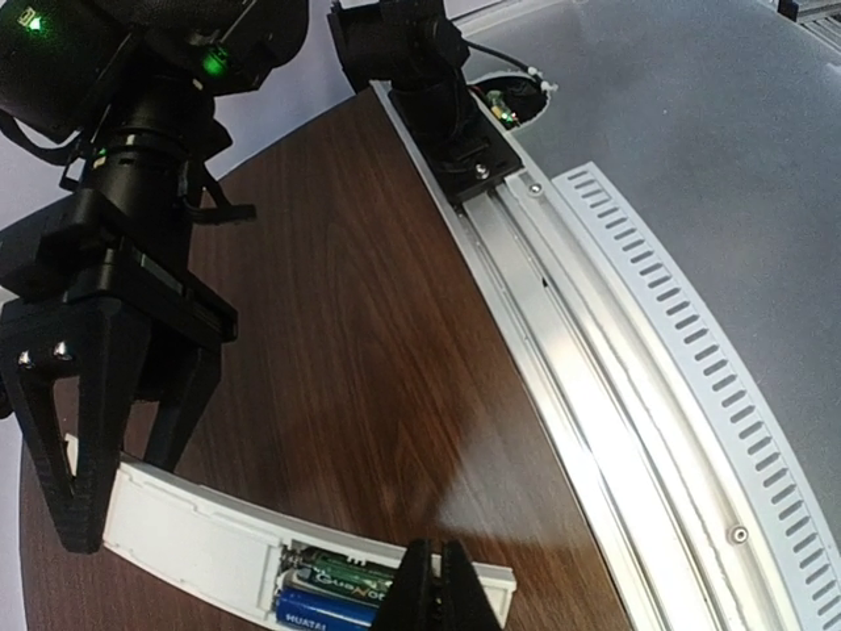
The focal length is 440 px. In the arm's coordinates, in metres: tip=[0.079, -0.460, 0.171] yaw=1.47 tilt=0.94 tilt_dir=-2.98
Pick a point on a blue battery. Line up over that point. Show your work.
Blue battery: at (302, 610)
Spot straight below the gripper: (531, 543)
Gap right in the image ≈ -0.033 m
Gap up in the image ≈ -0.016 m
Image right, in the arm's axes = (cos(yaw), sin(yaw)) = (cos(1.47), sin(1.47)) = (0.101, 0.995)
Image up, in the arm's axes = (-sin(yaw), cos(yaw)) = (-0.995, 0.101)
Move = gap right × image right + gap up × image up = -0.033 × (0.101, 0.995) + (-0.016) × (-0.995, 0.101) = (0.013, -0.034) m
Goal = tip + move = (0.079, -0.460) + (0.013, -0.034) = (0.092, -0.494) m
Length of the move = √(0.013² + (-0.034)²) = 0.036 m
Already lined up (within 0.02 m)? 0.036 ≥ 0.02, so no
